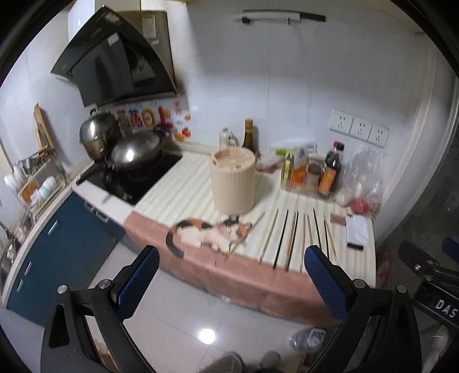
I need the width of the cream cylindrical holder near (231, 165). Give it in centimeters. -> 13.8
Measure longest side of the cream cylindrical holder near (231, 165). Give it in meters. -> 0.232
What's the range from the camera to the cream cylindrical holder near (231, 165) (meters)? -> 0.516
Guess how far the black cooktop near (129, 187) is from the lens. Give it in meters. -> 0.770
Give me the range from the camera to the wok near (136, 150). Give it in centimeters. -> 72.4
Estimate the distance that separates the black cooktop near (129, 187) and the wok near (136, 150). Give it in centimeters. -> 18.5
